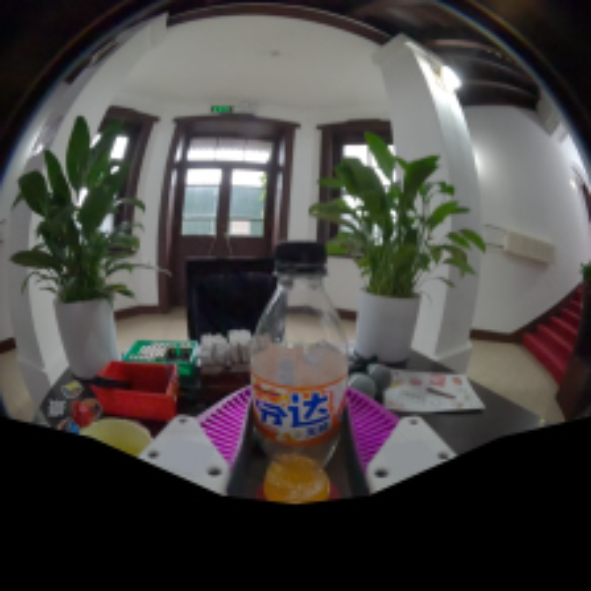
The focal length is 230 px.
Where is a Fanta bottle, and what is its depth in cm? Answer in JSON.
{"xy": [299, 349], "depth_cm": 9.8}
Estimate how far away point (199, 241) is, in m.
3.428
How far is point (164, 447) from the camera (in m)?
0.063
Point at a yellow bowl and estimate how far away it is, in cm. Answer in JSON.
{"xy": [130, 439], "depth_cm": 13.3}
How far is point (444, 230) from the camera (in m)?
1.029
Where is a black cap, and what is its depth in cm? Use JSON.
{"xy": [291, 257], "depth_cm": 10.3}
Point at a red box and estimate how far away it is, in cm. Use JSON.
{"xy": [151, 394], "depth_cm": 24.5}
